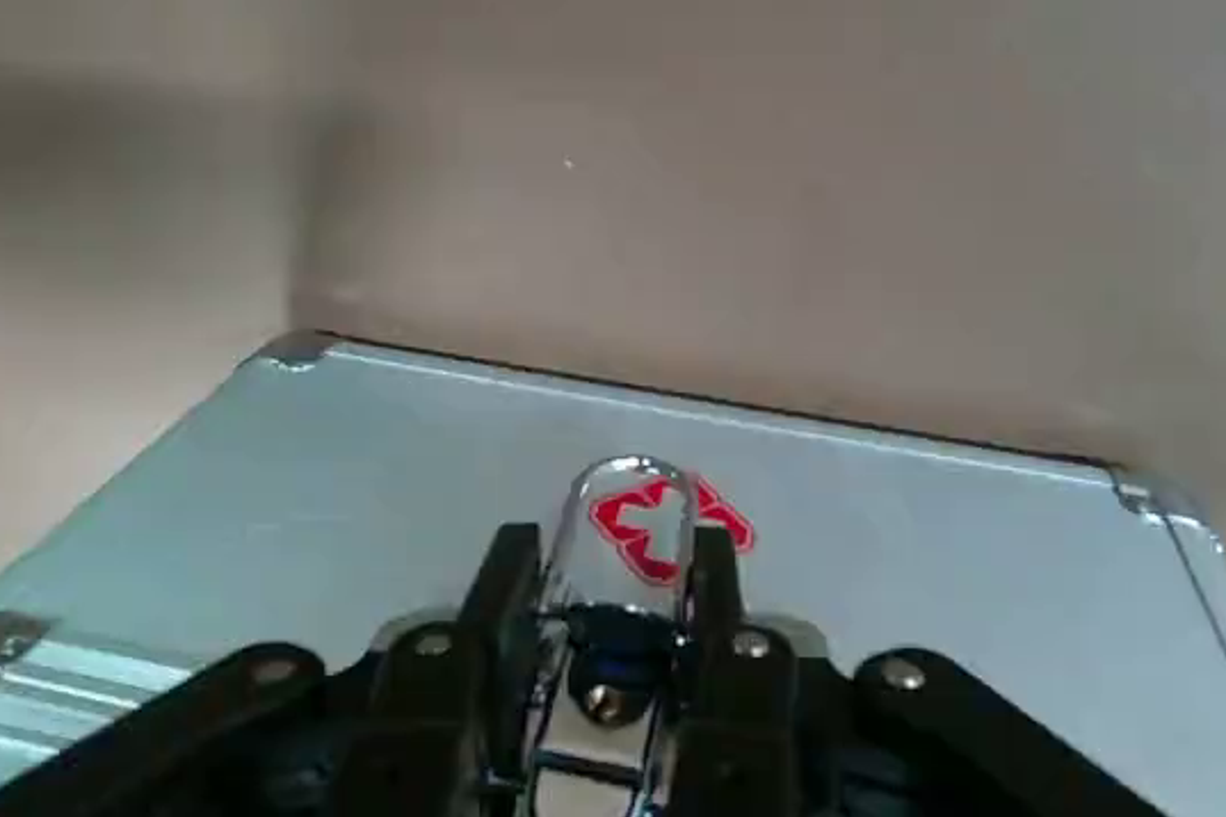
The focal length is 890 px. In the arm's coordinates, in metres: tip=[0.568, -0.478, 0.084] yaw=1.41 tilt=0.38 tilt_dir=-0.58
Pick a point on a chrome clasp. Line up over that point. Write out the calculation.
Chrome clasp: pixel (628, 514)
Spot straight below the gripper: (619, 573)
Gap right in the picture ≈ -0.003 m
Gap up in the picture ≈ -0.007 m (measured in the arm's xy plane; from this camera angle, the point appears above the landing spot)
Picture right, in the arm's axes = (cos(yaw), sin(yaw)) = (cos(1.41), sin(1.41)) = (0.160, 0.987)
Picture up, in the arm's axes = (-sin(yaw), cos(yaw)) = (-0.987, 0.160)
Move = gap right · picture right + gap up · picture up = -0.003 · (0.160, 0.987) + (-0.007) · (-0.987, 0.160) = (0.006, -0.004) m
New position = tip + move = (0.568, -0.478) + (0.006, -0.004) = (0.574, -0.482) m
Length of the move = √(0.006² + (-0.004)²) = 0.007 m
Lined up already (within 0.02 m)? 0.007 < 0.02, so yes
